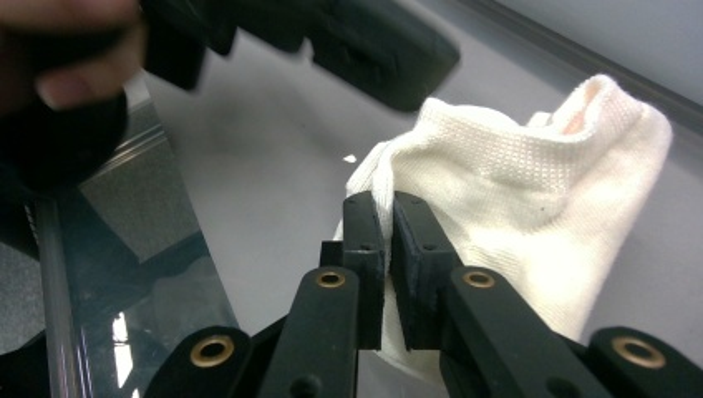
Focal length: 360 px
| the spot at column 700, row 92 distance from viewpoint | 0.126 m |
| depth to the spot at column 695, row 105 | 0.130 m |
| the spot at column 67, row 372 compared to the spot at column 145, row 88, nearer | The spot at column 67, row 372 |
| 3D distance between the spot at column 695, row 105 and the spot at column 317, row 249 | 0.147 m |
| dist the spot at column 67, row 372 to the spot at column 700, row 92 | 0.239 m |
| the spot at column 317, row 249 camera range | 0.130 m |
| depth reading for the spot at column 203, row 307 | 0.125 m |
